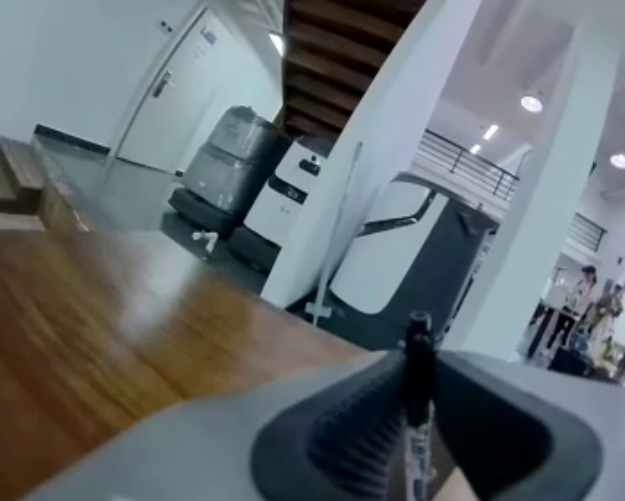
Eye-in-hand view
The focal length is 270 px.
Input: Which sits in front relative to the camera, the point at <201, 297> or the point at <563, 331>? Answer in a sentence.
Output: It looks like the point at <201, 297> is nearer.
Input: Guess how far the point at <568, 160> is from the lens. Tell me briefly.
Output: 2.3 feet, roughly.
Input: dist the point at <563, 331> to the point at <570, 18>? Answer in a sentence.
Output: It's about 13.6 feet.
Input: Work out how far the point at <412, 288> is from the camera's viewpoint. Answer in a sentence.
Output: The camera is 4.3 feet from the point at <412, 288>.
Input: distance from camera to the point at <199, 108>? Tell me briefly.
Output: Close to 11.3 feet.
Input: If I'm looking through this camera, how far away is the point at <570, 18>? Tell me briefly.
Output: Around 2.3 feet.
